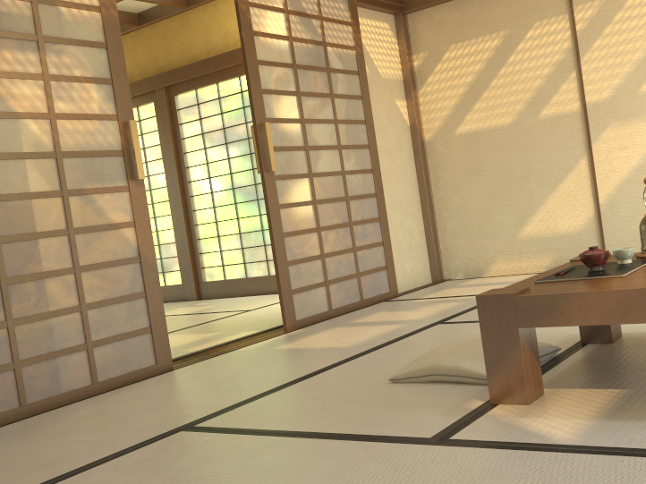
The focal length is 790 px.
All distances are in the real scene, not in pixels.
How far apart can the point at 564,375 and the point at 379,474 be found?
1006 millimetres

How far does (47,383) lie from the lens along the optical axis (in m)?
3.59

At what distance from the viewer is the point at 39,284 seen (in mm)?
3604

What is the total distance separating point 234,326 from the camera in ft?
18.1

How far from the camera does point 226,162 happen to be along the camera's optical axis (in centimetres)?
793

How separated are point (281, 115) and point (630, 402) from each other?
129 inches

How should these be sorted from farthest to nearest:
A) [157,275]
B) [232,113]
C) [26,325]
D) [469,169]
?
[232,113] > [469,169] > [157,275] > [26,325]

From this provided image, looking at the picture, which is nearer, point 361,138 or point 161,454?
point 161,454

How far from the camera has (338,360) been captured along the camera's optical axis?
12.0 ft

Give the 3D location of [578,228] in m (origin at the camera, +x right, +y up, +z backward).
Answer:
(1.92, 0.10, -5.89)

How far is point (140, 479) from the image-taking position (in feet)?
7.47

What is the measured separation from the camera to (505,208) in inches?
245

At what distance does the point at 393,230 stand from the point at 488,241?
809 millimetres

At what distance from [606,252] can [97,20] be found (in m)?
2.73

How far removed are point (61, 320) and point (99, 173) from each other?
745 millimetres

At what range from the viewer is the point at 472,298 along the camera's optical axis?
16.8 ft

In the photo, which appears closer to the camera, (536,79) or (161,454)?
(161,454)

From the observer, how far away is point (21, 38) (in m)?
3.65

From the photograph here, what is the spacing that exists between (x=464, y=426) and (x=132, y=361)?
2147 millimetres

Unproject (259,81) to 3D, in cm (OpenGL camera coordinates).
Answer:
(-39, 99, -492)

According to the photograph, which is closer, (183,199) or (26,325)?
(26,325)

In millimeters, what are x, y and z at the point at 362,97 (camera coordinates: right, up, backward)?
(293, 1057, -5819)

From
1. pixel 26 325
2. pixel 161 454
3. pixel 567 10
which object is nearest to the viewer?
pixel 161 454
